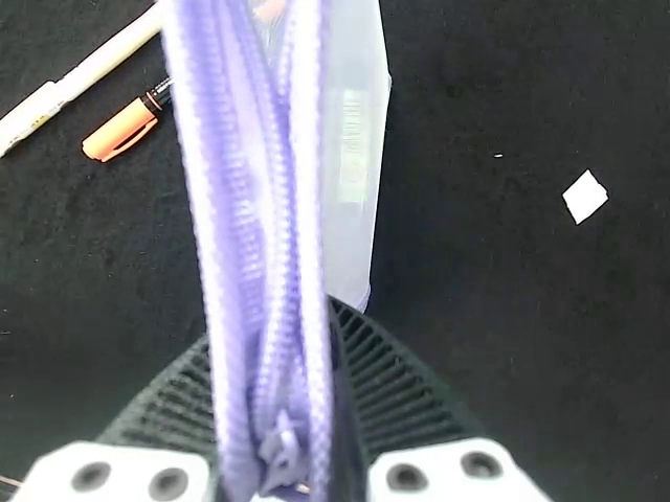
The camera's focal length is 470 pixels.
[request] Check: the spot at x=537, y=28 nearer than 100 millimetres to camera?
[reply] no
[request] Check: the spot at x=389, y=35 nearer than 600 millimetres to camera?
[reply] yes
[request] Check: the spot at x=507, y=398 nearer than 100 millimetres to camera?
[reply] no
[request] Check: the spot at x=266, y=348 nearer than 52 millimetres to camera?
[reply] no
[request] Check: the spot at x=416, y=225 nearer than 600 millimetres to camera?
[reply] yes
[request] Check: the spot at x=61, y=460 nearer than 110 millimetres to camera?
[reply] yes
